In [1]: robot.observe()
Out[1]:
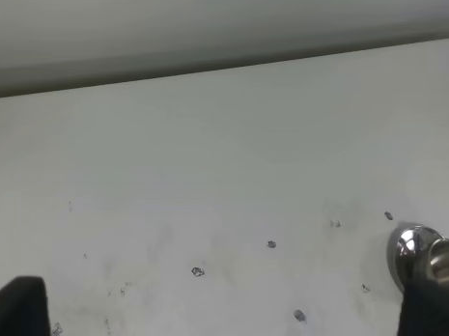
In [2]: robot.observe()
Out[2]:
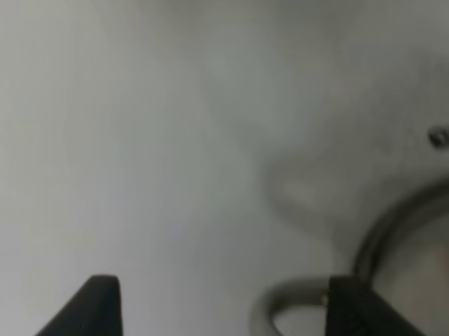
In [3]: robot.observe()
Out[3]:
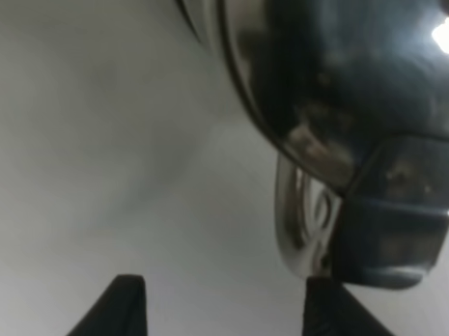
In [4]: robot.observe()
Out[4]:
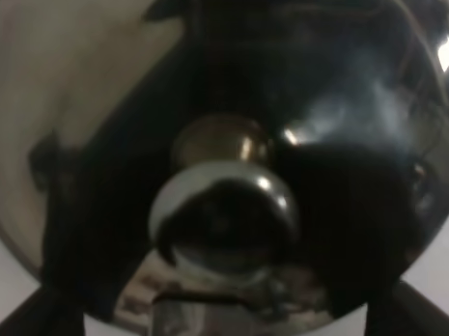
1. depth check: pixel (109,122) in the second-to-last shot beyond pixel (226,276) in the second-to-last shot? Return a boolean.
false
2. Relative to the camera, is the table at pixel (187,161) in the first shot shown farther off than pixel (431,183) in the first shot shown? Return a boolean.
false
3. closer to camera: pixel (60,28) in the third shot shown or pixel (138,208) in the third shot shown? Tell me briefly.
Pixel (60,28) in the third shot shown is in front.
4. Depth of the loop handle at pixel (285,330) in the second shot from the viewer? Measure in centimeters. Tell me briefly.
Looks like 23.3 centimeters.
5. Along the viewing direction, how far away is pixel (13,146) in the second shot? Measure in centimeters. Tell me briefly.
Approximately 24.0 centimeters.
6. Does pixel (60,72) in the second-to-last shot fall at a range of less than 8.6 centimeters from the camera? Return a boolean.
false
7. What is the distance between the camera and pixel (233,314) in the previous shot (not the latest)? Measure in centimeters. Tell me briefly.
Maybe 21.9 centimeters.
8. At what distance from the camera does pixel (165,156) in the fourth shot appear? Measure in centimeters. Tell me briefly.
Maybe 8.2 centimeters.
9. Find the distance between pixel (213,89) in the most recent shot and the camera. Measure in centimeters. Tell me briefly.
Somewhere near 8.0 centimeters.
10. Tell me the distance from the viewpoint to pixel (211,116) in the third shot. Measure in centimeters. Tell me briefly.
Roughly 18.1 centimeters.
